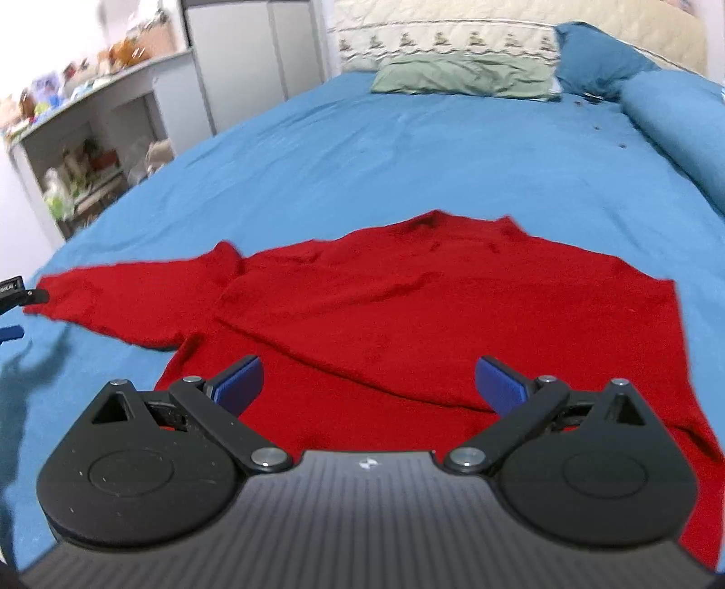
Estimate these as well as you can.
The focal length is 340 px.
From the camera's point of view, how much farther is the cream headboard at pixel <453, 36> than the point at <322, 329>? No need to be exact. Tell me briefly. About 803 millimetres.
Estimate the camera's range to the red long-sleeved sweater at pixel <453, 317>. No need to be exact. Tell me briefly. Maybe 258 millimetres.
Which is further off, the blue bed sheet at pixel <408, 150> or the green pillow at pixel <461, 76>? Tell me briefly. It's the green pillow.
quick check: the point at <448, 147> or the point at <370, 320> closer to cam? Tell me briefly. I'd say the point at <370, 320>.
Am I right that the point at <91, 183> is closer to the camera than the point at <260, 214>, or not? Nope.
